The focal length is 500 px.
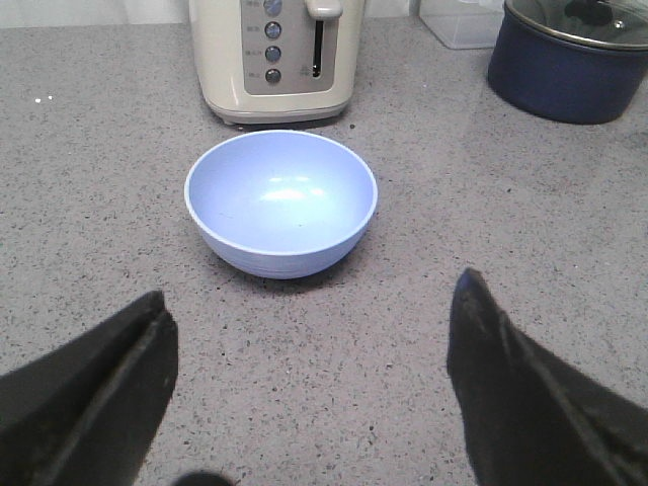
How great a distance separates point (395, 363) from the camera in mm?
312

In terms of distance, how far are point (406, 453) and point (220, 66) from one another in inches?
13.34

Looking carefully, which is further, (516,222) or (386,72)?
(386,72)

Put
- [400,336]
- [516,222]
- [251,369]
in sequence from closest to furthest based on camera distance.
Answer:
[251,369], [400,336], [516,222]

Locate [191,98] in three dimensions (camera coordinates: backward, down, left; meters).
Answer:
(-0.525, -0.128, 0.140)

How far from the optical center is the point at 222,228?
36.8 centimetres

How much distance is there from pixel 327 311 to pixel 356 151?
19.0 cm

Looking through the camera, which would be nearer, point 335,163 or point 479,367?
point 479,367

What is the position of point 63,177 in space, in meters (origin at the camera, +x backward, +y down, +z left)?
(-0.420, -0.036, 0.220)

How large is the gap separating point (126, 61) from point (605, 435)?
24.03 inches

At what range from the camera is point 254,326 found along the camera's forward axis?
1.068 ft

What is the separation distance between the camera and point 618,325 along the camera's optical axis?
34.5 centimetres

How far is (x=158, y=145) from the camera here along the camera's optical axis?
46.3 cm

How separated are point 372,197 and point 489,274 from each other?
0.109 m

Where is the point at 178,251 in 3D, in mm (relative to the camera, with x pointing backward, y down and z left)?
(-369, 23, 108)

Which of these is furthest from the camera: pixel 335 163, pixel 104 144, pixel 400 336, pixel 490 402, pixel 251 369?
pixel 104 144

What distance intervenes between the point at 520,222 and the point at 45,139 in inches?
16.85

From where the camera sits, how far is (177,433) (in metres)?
0.273

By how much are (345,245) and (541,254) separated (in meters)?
0.170

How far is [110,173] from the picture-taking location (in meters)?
0.428

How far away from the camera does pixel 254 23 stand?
0.408 metres

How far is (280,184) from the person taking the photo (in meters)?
0.404

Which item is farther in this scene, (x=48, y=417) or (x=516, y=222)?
(x=516, y=222)
